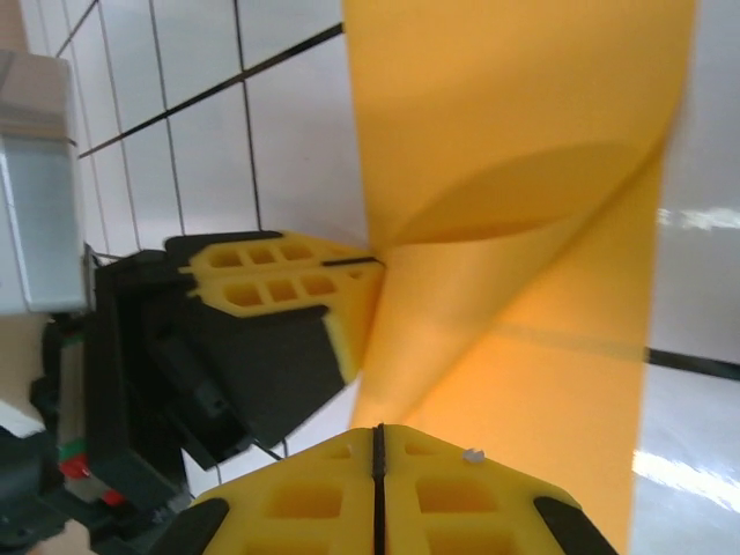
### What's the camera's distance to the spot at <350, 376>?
It's about 0.149 metres away.

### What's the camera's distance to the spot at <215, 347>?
It's about 0.116 metres away.

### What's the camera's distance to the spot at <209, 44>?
It's about 0.229 metres away.

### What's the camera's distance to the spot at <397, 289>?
It's about 0.136 metres away.

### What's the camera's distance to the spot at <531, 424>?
It's about 0.133 metres away.

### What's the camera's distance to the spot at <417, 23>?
It's about 0.136 metres away.

